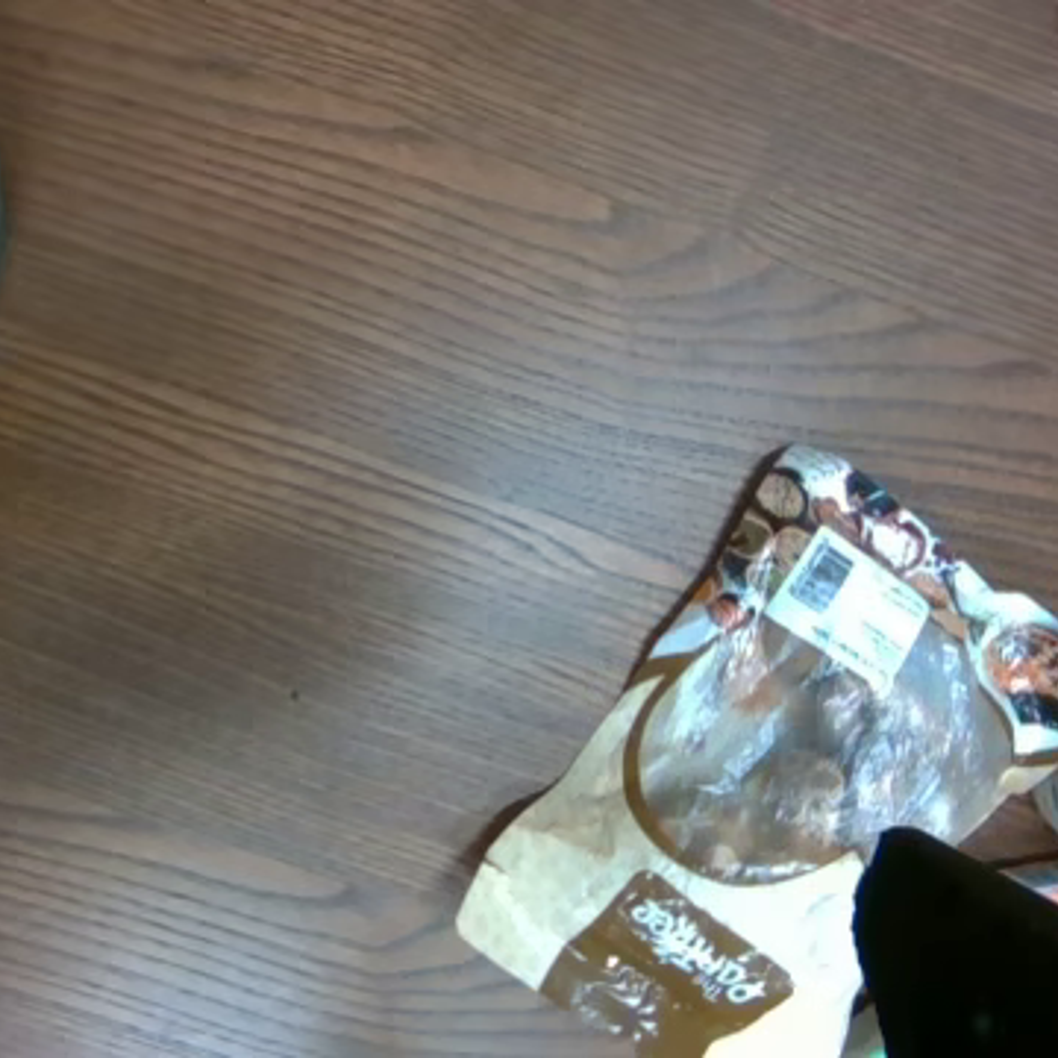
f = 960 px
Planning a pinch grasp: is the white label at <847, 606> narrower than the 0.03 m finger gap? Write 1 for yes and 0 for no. 0
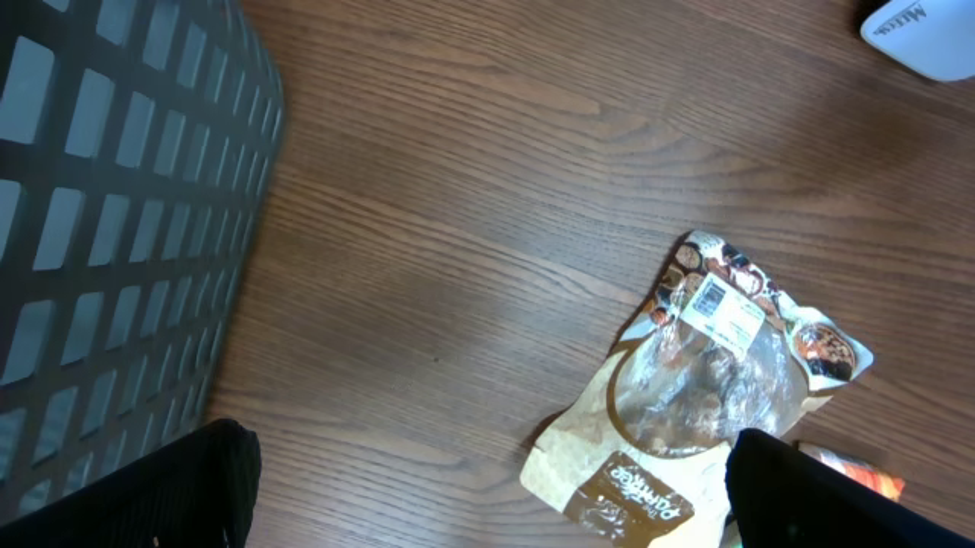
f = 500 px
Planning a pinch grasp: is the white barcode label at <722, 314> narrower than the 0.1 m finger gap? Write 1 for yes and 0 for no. 1
